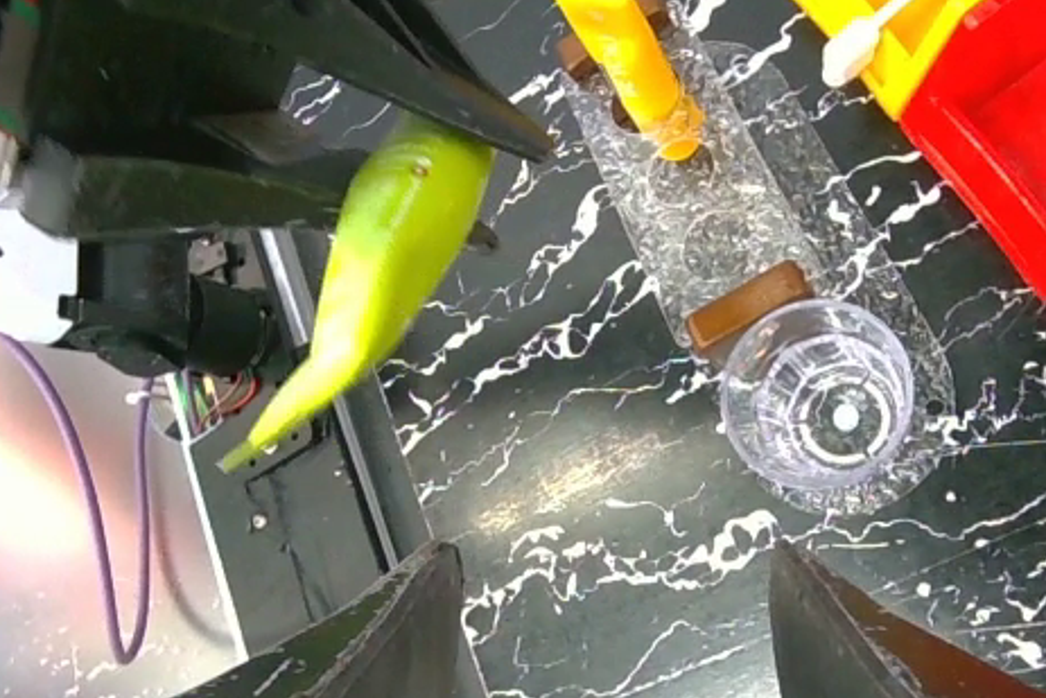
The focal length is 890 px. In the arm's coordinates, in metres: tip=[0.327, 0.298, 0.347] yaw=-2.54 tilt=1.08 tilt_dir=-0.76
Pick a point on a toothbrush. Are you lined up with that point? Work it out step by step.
Toothbrush: at (850, 50)
Where the gripper would land if it went straight down: (858, 587)
Gap right in the picture ≈ 0.017 m
Gap up in the picture ≈ 0.261 m
Picture right, in the arm's axes = (cos(yaw), sin(yaw)) = (cos(-2.54), sin(-2.54)) = (-0.824, -0.566)
Picture up, in the arm's axes = (-sin(yaw), cos(yaw)) = (0.566, -0.824)
Move = gap right × picture right + gap up × picture up = 0.017 × (-0.824, -0.566) + 0.261 × (0.566, -0.824) = (0.134, -0.225) m
Target = tip + move = (0.327, 0.298) + (0.134, -0.225) = (0.461, 0.073) m
Distance to move = √(0.134² + (-0.225)²) = 0.262 m
Lined up (within 0.02 m)? 0.262 ≥ 0.02, so no
